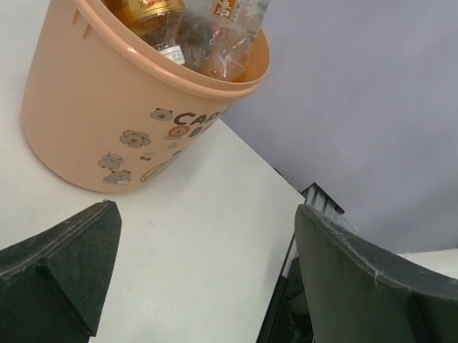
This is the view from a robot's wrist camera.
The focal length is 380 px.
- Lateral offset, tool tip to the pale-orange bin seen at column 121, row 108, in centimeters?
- left 9.0 centimeters
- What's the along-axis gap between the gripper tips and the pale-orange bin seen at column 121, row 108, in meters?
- 0.189 meters
